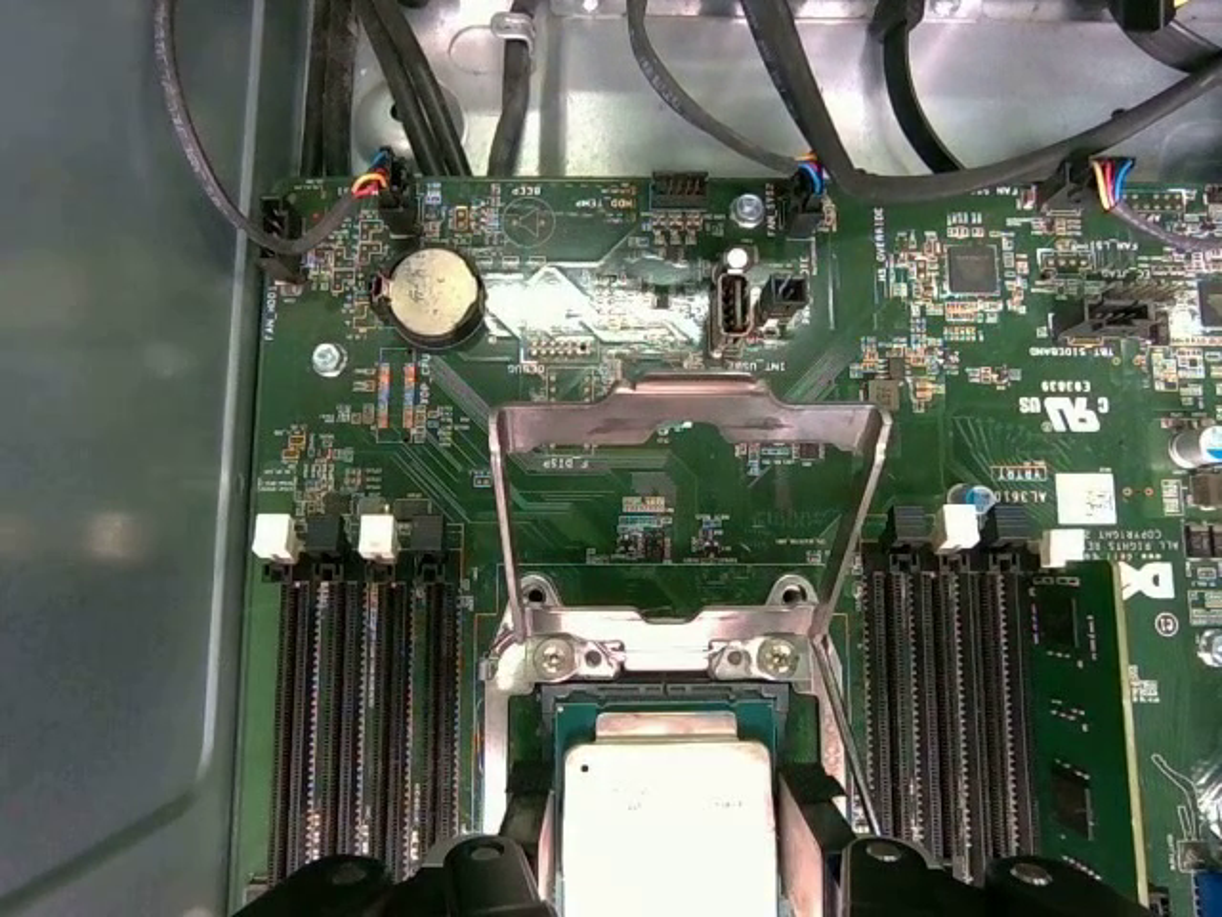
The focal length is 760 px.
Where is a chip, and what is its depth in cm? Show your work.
Location: (969, 262)
Endpoints: (948, 269), (997, 269)
Span in pixels = 997 - 948 = 49 px
Real span ≈ 1.1 cm
Distance from the camera = focal length · real span / span in pixels = 760 · 1.1 / 49 = 17.1 cm
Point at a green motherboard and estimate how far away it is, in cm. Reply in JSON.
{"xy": [1037, 348], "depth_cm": 17.1}
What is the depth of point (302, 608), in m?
0.158
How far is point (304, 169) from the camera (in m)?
0.188
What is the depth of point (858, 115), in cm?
19.2
